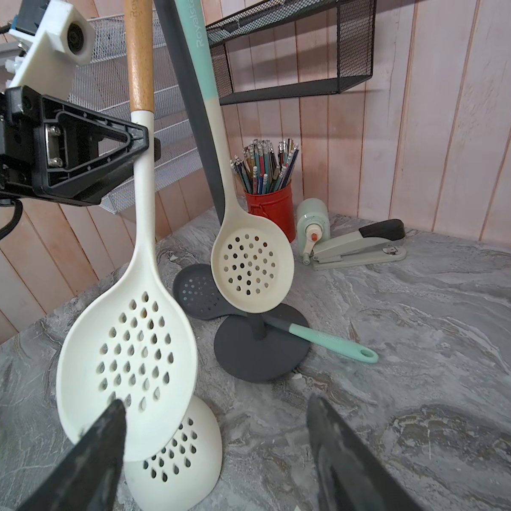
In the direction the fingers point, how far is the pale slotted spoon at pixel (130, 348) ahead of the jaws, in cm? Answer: 8.4
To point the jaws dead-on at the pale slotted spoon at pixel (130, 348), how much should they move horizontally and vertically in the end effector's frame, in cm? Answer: left: 6.3 / down: 5.4
